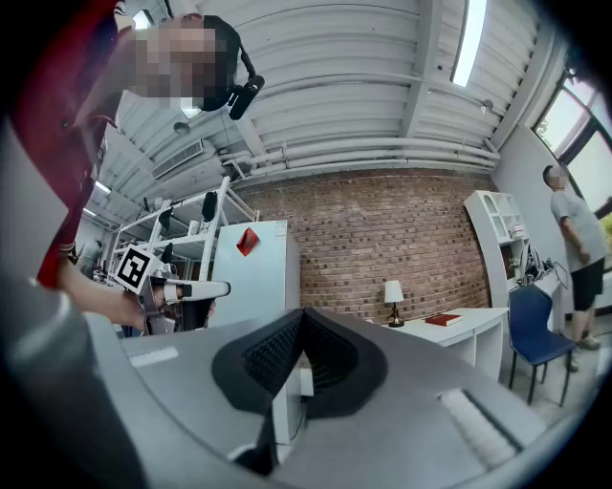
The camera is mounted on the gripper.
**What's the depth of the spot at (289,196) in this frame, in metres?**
1.79

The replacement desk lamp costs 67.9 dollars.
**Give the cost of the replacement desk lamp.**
67.9 dollars

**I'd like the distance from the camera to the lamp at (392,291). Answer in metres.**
1.05

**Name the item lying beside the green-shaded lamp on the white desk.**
The lampshade is white, not green; a red book-like item lies beside it.

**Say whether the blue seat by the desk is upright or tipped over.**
Upright

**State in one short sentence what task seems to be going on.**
A person seems to be using hand-held grippers to handle a small white object.

